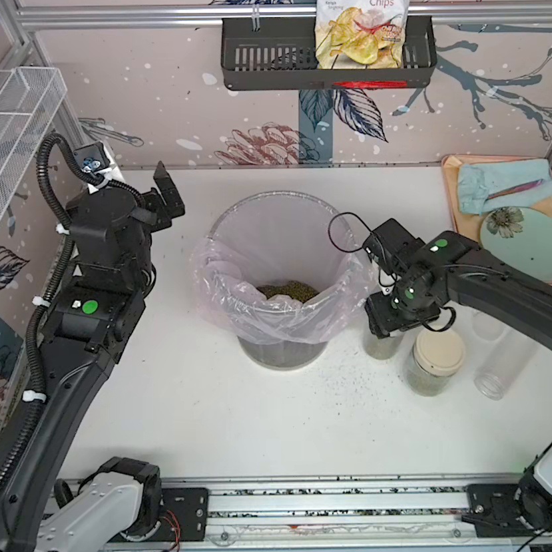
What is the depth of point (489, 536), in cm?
72.1
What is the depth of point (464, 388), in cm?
87.6
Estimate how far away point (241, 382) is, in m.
0.892
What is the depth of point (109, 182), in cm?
56.6
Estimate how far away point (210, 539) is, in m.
0.725
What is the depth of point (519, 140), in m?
1.230
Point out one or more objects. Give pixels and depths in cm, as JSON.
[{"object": "iridescent pink utensil", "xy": [510, 190], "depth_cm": 120.4}, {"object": "red Chuba chips bag", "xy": [359, 21], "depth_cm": 89.0}, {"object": "white wire mesh shelf", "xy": [18, 106], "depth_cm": 92.4}, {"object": "teal folded cloth", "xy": [486, 185], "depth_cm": 118.5}, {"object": "mung beans in bin", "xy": [295, 289], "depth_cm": 99.7}, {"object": "mesh waste bin", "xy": [267, 357], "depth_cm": 86.0}]
